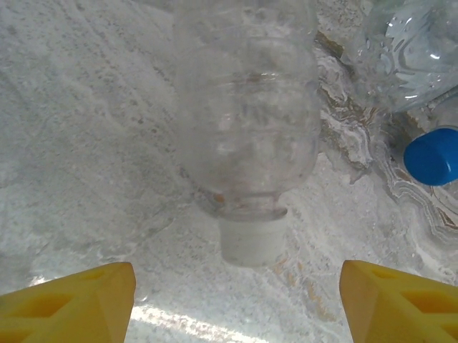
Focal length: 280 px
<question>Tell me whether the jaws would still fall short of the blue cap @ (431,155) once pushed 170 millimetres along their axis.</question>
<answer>no</answer>
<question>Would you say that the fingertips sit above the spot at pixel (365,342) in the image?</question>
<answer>yes</answer>
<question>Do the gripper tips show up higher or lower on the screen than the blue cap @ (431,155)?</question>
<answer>lower</answer>
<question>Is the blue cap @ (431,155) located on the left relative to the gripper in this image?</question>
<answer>no</answer>
